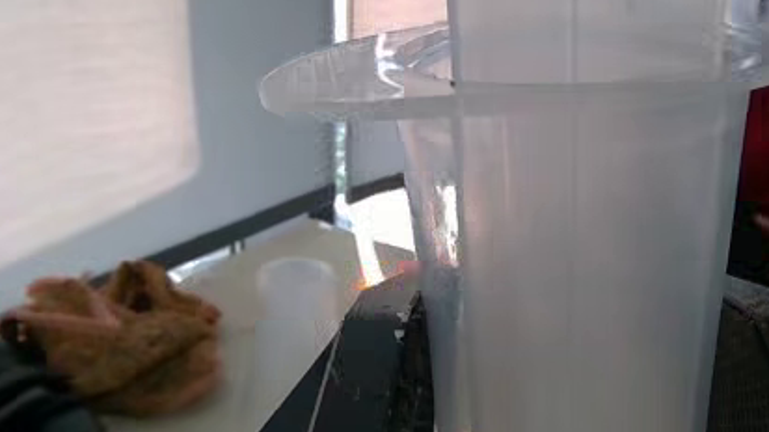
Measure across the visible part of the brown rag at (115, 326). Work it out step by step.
True size ~ 13.3 cm
Edge pixels: (51, 277), (204, 396)
Size in the image = sqrt((204 - 51)**2 + (396 - 277)**2) = 194 px
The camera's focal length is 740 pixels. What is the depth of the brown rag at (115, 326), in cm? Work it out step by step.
Distance from the camera = focal length * true size / size in the image = 740 * 13.3 / 194 = 50.7 cm
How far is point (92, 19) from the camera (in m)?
0.77
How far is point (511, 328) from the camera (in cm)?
8.1
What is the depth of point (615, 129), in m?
0.07
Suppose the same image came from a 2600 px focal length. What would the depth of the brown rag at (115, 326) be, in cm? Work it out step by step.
Distance from the camera = focal length * true size / size in the image = 2600 * 13.3 / 194 = 178.2 cm
